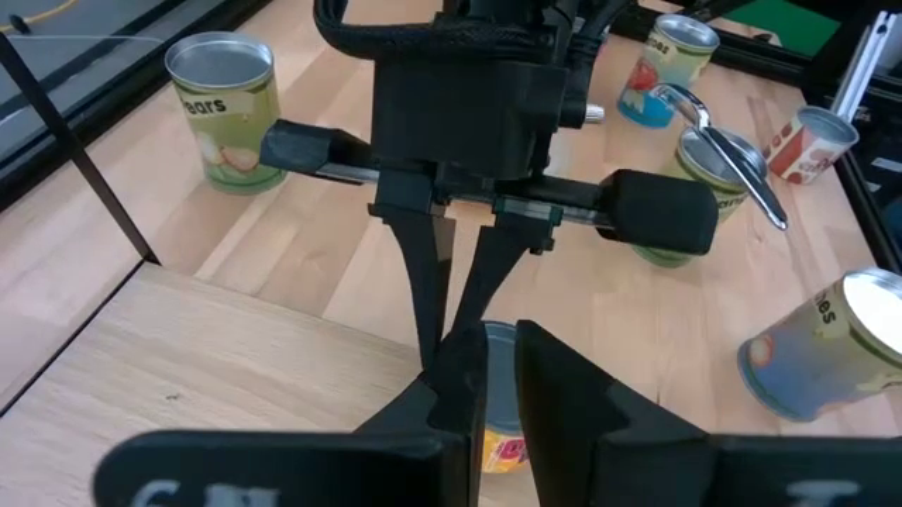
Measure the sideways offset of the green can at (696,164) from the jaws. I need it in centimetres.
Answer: right by 16.3
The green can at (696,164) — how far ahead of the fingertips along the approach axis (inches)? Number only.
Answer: 9.2
